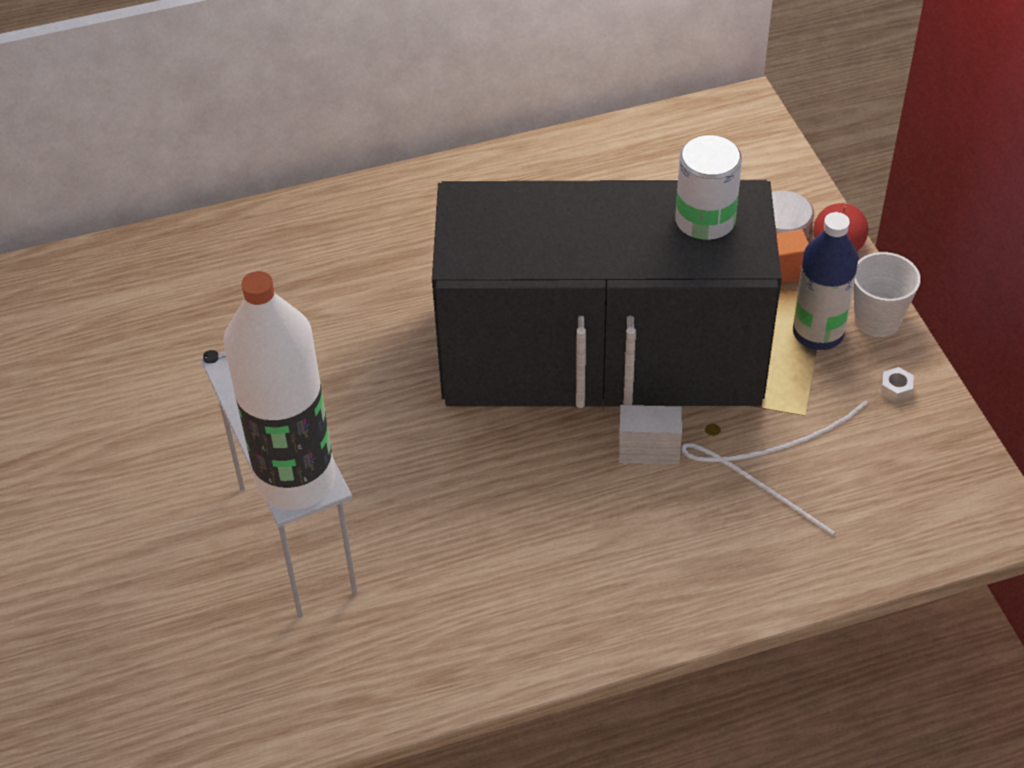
(1) Let me know the depth of the block at (650, 434). (in feet)
Solution: 7
(2) I'm wondering how far the block at (650, 434) is from the can at (708, 187). (in feet)
Solution: 1
(3) Going by depth from the camera, is the spot at (806, 204) the nearer one relative to the can at (708, 187)?
Solution: No
(4) I'd like the distance from the camera to the bottle at (826, 286). (in feet)
Solution: 7
(5) Looking at this photo, is the spot at (270, 601) farther from the camera than the spot at (750, 169)?
Solution: No
(6) Guess how far the spot at (807, 334) is from the lens. (in feet)
Solution: 7
(7) I want to know how far the spot at (270, 601) is from the spot at (806, 204). (in feet)
Solution: 3
(8) Find the distance between the spot at (479, 386) and the camera. (in feet)
Solution: 7
